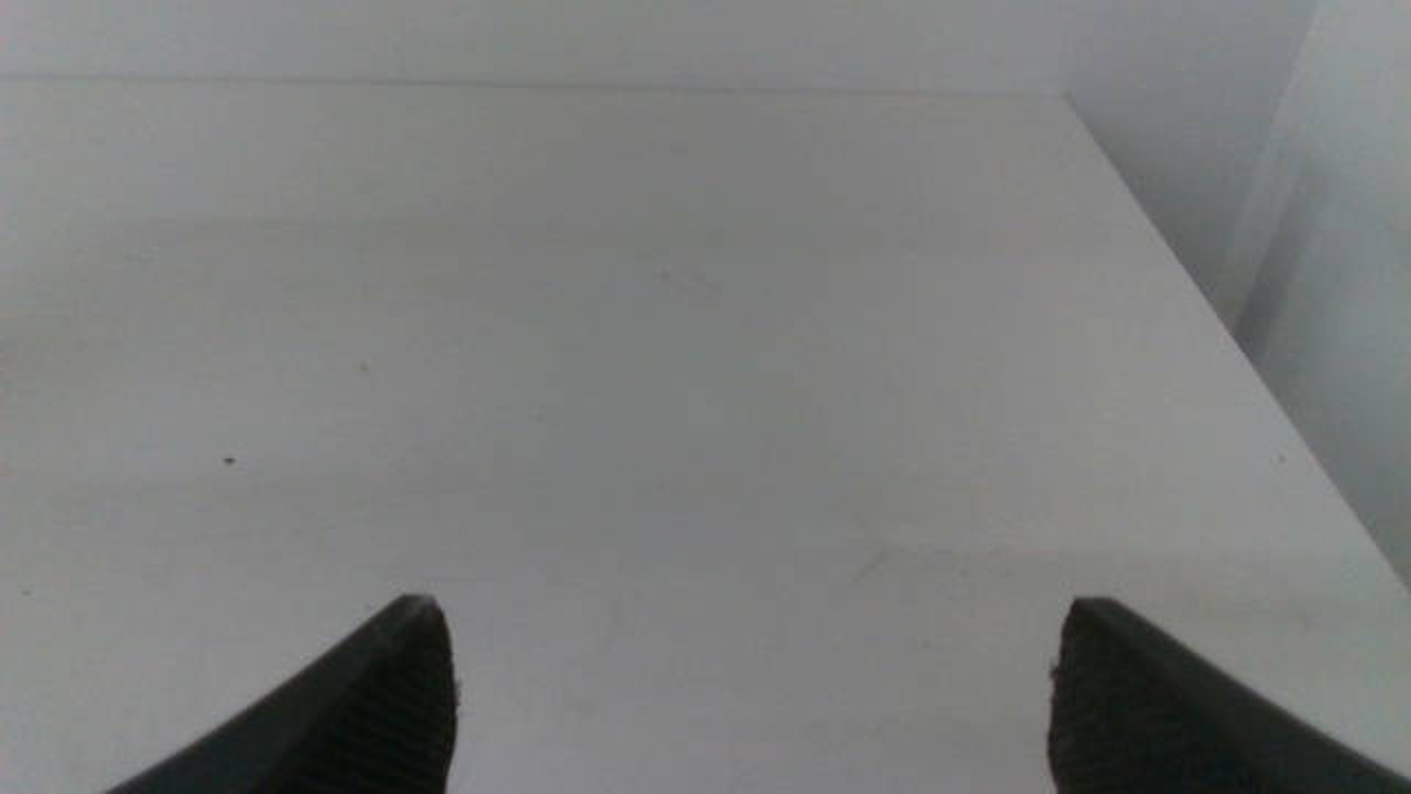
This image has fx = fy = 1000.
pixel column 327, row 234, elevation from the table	0.000 meters
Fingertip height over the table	0.139 meters
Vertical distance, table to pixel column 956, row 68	0.016 meters
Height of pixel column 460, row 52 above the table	0.019 meters
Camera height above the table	0.238 meters
